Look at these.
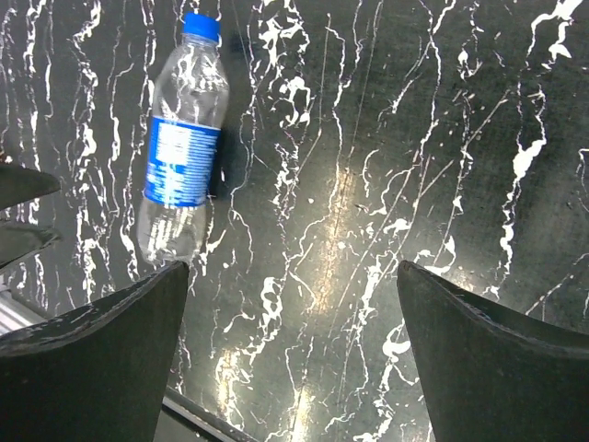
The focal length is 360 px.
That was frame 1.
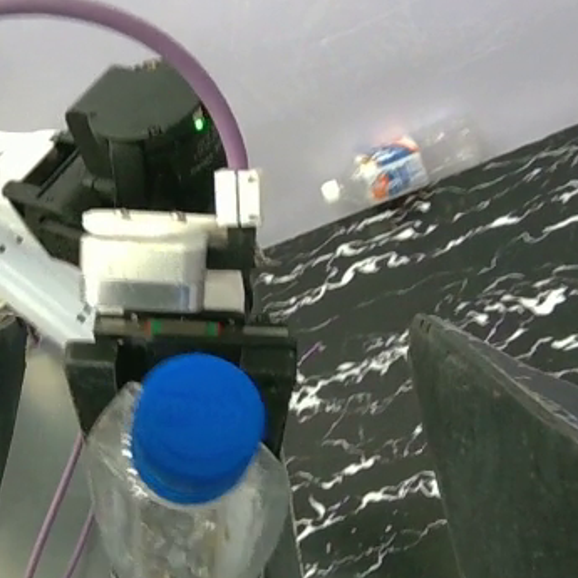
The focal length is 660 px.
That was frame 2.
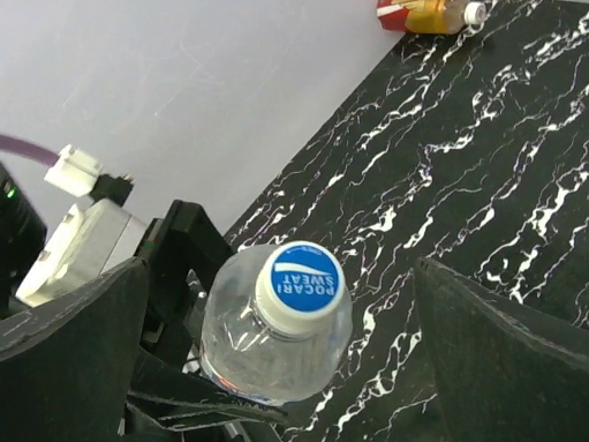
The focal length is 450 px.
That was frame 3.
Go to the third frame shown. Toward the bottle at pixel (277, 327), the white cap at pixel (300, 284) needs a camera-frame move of 0.8 cm to the left, 1.7 cm down and 0.6 cm forward.
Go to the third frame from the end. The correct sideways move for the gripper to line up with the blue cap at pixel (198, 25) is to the left.
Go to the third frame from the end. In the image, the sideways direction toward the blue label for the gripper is left.
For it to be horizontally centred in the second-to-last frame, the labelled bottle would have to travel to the right.
